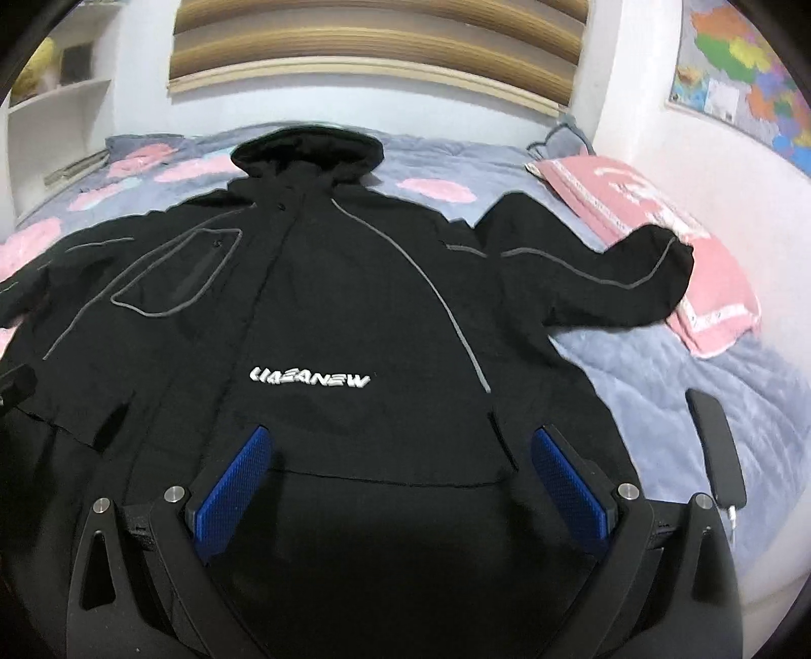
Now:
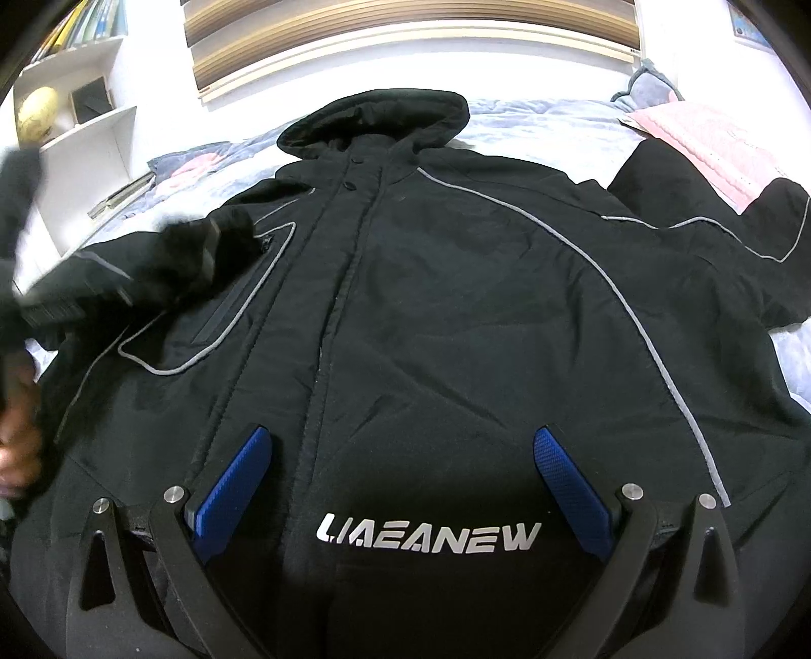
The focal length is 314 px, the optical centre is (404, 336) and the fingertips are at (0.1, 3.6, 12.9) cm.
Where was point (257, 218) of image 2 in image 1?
[210, 220]
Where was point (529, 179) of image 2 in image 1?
[410, 218]
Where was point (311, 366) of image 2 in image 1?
[239, 338]
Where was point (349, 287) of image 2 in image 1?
[270, 285]
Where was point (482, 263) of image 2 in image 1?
[361, 281]
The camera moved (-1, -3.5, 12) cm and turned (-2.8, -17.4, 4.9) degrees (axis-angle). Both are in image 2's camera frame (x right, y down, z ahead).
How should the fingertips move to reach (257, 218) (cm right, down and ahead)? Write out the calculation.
In image 1: (210, 220)
Lens distortion: too large to triangulate
Depth ~ 28.2 cm
Right of the camera ~ -15.2 cm
Down from the camera ~ -12.2 cm
From the fingertips = (right, down, depth) - fingertips = (-15.2, -12.2, 28.2) - (0.1, 3.6, 12.9) = (-15.3, -15.8, 15.3) cm
Between the fingers? no
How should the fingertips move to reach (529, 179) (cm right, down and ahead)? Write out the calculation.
In image 1: (410, 218)
Lens distortion: too large to triangulate
Depth ~ 25.3 cm
Right of the camera ~ 11.8 cm
Down from the camera ~ -14.9 cm
From the fingertips = (right, down, depth) - fingertips = (11.8, -14.9, 25.3) - (0.1, 3.6, 12.9) = (11.7, -18.5, 12.4) cm
Between the fingers? no
